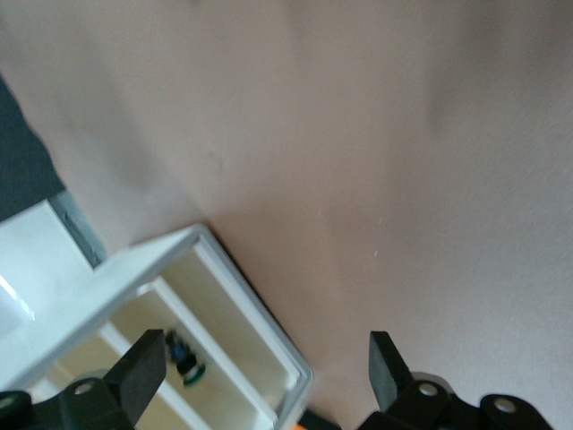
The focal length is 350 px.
How far should I advance the hand so its fingertips are level with the green-capped button at <186, 360> in cm? Roughly is fine.
32 cm.

Where do I need to move, side to side and up and down, to be pointing at the green-capped button at <186, 360> in cm? Roughly is fine.
14 cm left, 17 cm down.

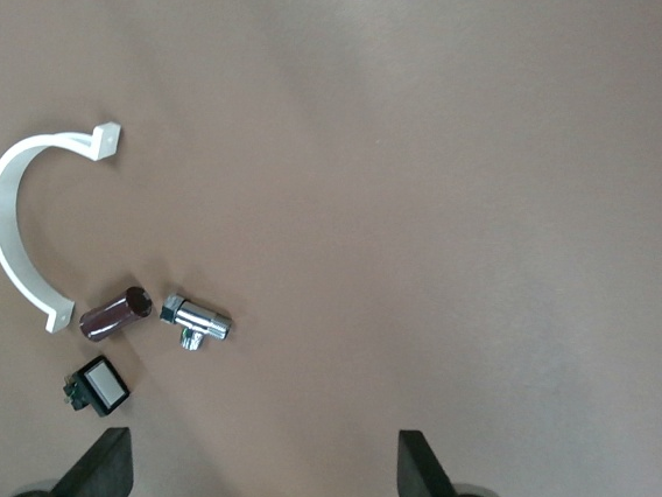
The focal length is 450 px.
How far should I advance the hand so its fingertips are level with the black switch at <99, 387> in cm? Roughly is fine.
25 cm.

Where do I need to move, side to side and up and down, to be pointing at the white curved clamp at <11, 231> in cm? Roughly is fine.
25 cm left, 9 cm up.

